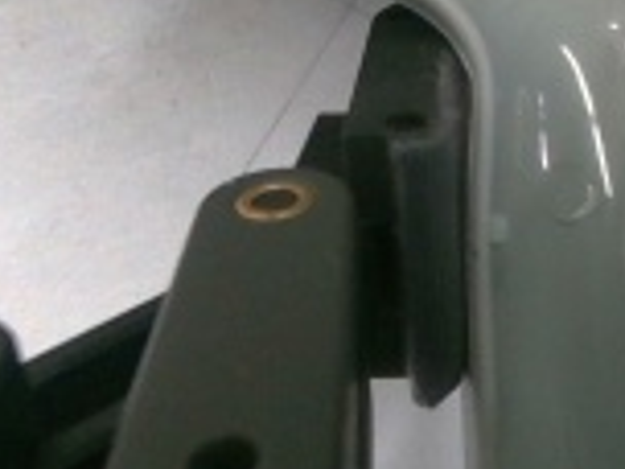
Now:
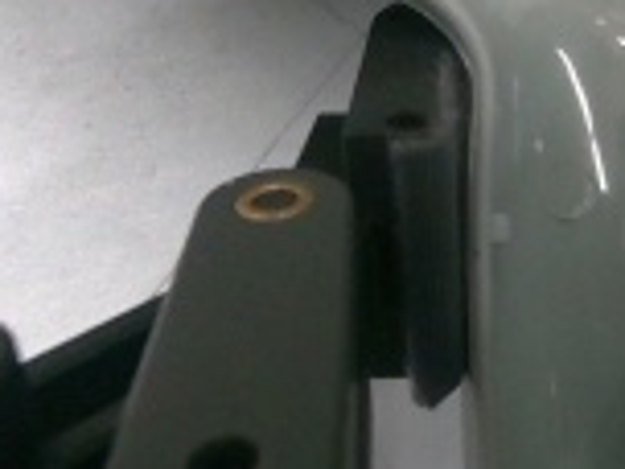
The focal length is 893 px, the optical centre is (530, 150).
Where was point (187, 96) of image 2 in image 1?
[207, 73]
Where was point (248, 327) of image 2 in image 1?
on the gripper
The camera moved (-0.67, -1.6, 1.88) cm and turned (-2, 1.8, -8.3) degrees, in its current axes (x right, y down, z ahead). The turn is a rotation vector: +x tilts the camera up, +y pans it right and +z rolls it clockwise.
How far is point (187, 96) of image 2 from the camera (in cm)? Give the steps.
Same point in image 1: (207, 73)
Lens distortion: small
With the camera's turn undone = (207, 73) rotated by (2, -1.8, 8.3) degrees = (191, -8)
Disparity in y = -8 − 96 = -104 px
Pixels from centre = -8 − 150 = -158 px
Depth = (focal length × move down − pixels from centre × move ahead) / disparity = (893 × (-1.6) − (-158) × 1.88) / (-104) = (-1428.8 − (-297.04)) / (-104) = -1131.76 / (-104) = 10.9 cm
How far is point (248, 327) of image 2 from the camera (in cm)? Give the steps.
Same point in image 1: it moves with the camera, so can't triangulate
Depth by eye ≈ 6.2 cm
